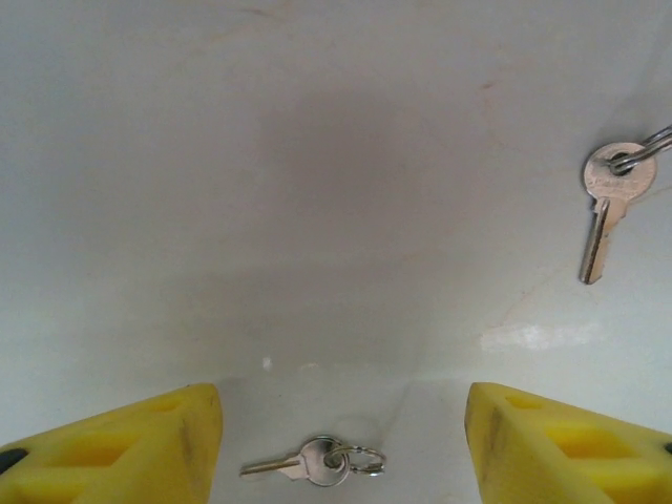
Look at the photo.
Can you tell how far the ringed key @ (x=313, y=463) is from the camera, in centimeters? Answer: I'd say 11 cm.
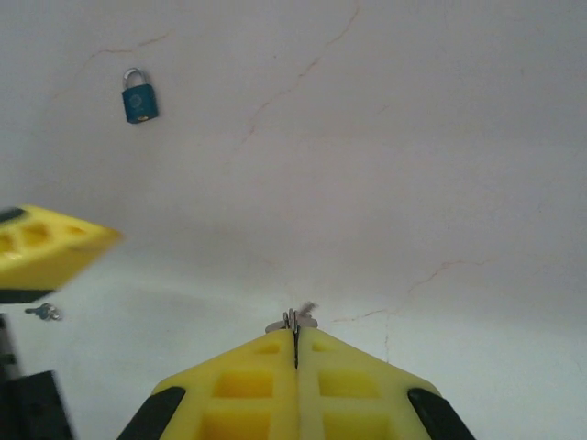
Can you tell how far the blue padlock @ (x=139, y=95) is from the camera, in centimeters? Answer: I'd say 28 cm.
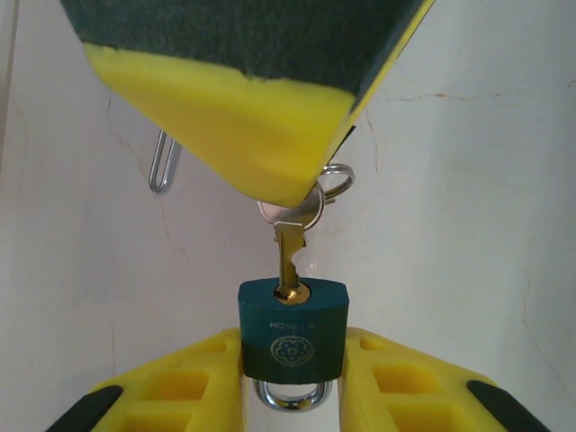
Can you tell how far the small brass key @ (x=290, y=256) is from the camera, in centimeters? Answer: I'd say 8 cm.
